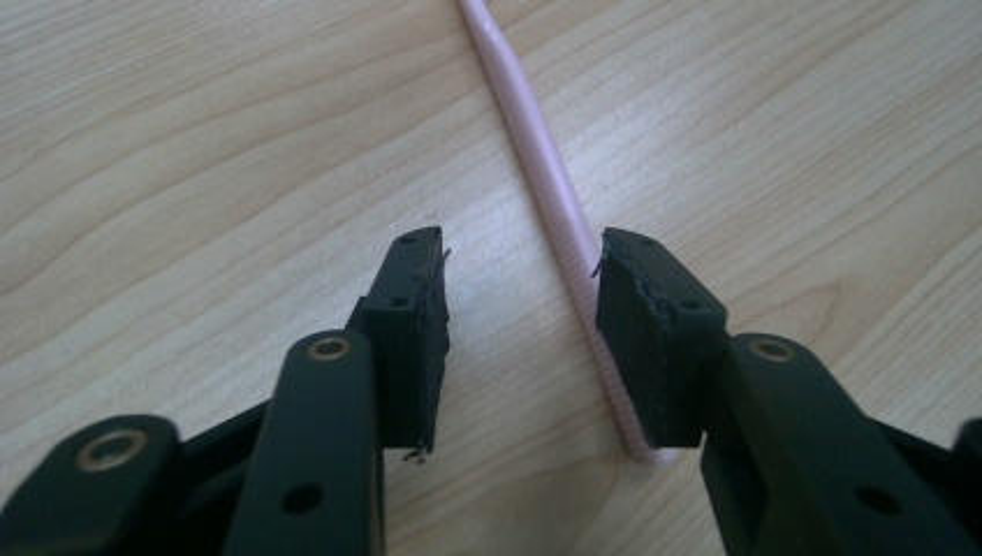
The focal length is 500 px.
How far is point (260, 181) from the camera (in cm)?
13.2
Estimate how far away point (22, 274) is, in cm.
11.9
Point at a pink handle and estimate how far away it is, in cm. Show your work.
Pixel: (570, 235)
Edge pixels: (549, 234), (586, 220)
Size in the image = sqrt((586 - 549)^2 + (234 - 220)^2) = 40 px
True size: about 1.0 cm
Distance = focal length * true size / size in the image = 500 * 1.0 / 40 = 12.5 cm
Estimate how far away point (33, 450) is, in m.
0.108
